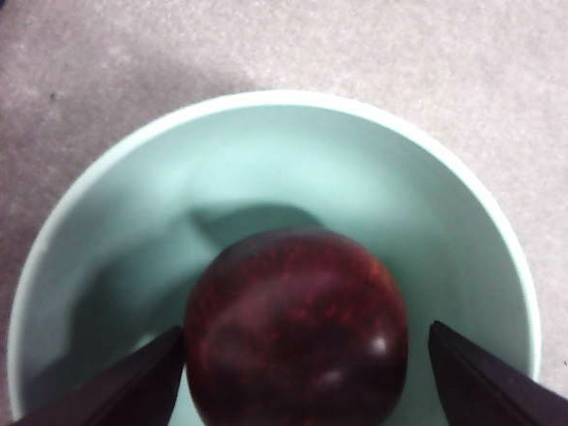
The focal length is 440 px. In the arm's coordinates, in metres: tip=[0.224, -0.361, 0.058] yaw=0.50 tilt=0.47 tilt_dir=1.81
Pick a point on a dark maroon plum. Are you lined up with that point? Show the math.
Dark maroon plum: at (296, 338)
Spot straight below the gripper: (312, 336)
Error right in the picture ≈ -0.008 m
Error up in the picture ≈ 0.003 m
Picture right, in the arm's axes = (cos(yaw), sin(yaw)) = (cos(0.50), sin(0.50)) = (0.878, 0.479)
Picture up, in the arm's axes = (-sin(yaw), cos(yaw)) = (-0.479, 0.878)
Move = error right * picture right + error up * picture up = -0.008 * (0.878, 0.479) + 0.003 * (-0.479, 0.878) = (-0.008, -0.001) m
Target = tip + move = (0.224, -0.361) + (-0.008, -0.001) = (0.216, -0.362) m
Distance to move = sqrt((-0.008)^2 + (-0.001)^2) = 0.008 m
Lined up (within 0.02 m)? 0.008 < 0.02, so yes
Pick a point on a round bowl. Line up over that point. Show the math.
Round bowl: at (226, 168)
Spot straight below the gripper: (312, 336)
Error right in the picture ≈ -0.026 m
Error up in the picture ≈ 0.049 m
Picture right, in the arm's axes = (cos(yaw), sin(yaw)) = (cos(0.50), sin(0.50)) = (0.878, 0.479)
Picture up, in the arm's axes = (-sin(yaw), cos(yaw)) = (-0.479, 0.878)
Move = error right * picture right + error up * picture up = -0.026 * (0.878, 0.479) + 0.049 * (-0.479, 0.878) = (-0.046, 0.031) m
Target = tip + move = (0.224, -0.361) + (-0.046, 0.031) = (0.178, -0.330) m
Distance to move = sqrt((-0.046)^2 + 0.031^2) = 0.055 m
Already lined up (within 0.02 m)? 0.055 >= 0.02, so no
